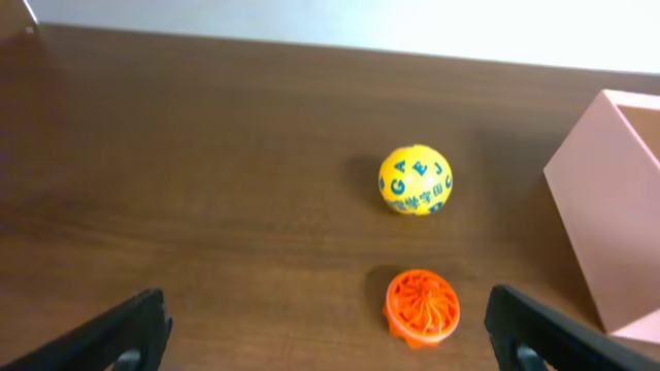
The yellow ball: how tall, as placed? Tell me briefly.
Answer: I'd say 0.065 metres.
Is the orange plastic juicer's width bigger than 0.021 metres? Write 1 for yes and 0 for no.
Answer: 1
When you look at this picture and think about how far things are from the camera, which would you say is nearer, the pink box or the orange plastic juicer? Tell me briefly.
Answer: The closer one is the orange plastic juicer.
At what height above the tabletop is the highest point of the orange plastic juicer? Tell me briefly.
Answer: Its top is 0.024 metres up.
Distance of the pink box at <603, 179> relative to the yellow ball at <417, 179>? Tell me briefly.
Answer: roughly 0.161 metres
